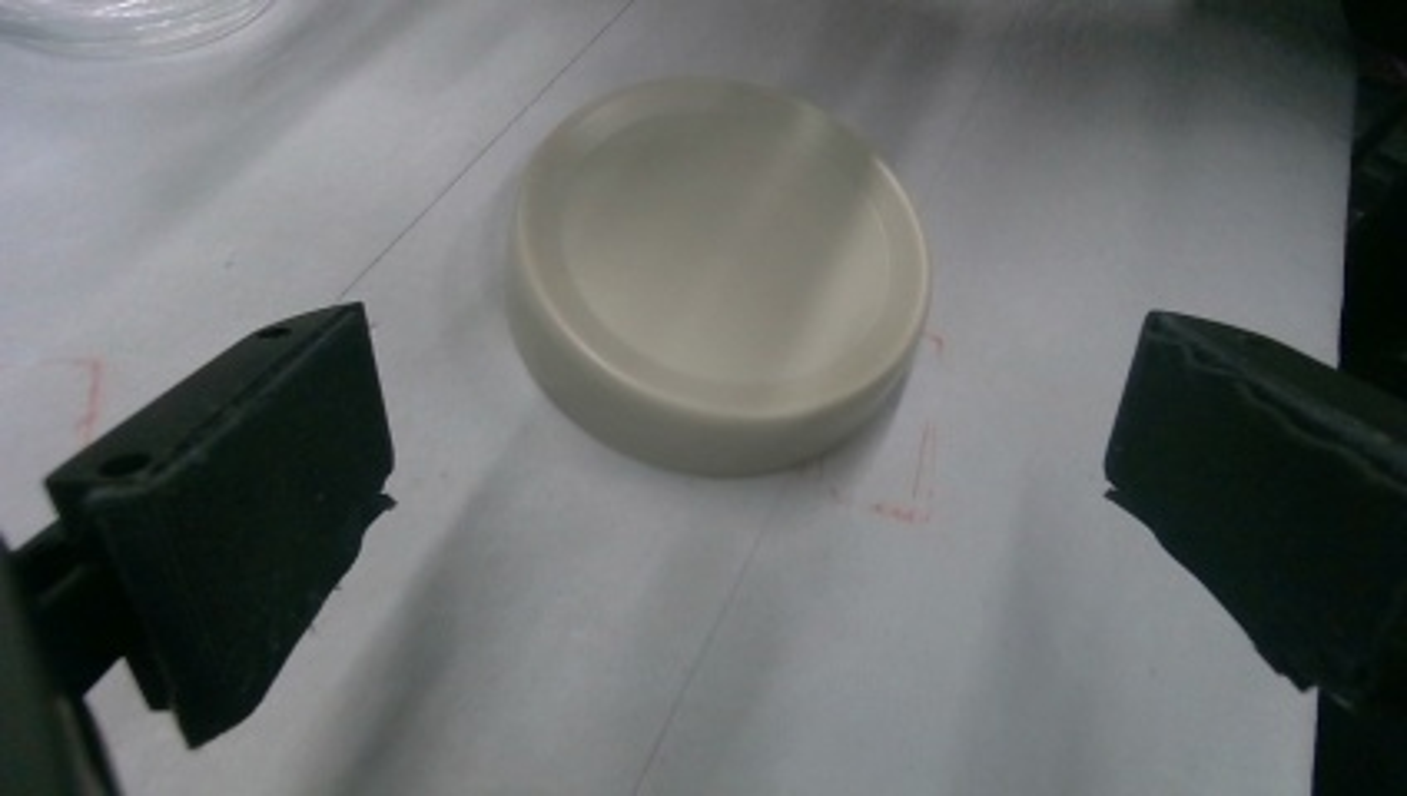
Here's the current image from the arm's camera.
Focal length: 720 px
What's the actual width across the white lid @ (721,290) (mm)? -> approx. 79 mm
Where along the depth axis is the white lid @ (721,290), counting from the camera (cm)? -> approx. 13.5 cm
